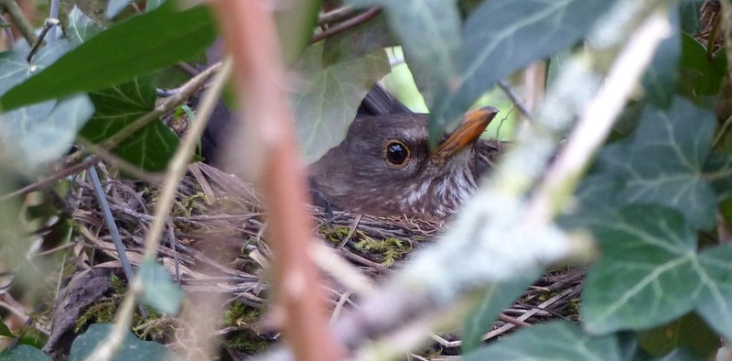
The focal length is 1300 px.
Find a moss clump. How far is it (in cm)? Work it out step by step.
Position in the image: (385, 248)
Opposite edges: (356, 245), (410, 251)
Apparent size = √((410 − 356)² + (251 − 245)²) = 54 px
Real size ≈ 1.8 cm
Depth = focal length × real size ÷ apparent size = 1300 × 1.8 ÷ 54 = 43.3 cm
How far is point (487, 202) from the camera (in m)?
0.22
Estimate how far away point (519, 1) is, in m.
0.25
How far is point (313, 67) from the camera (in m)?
0.32
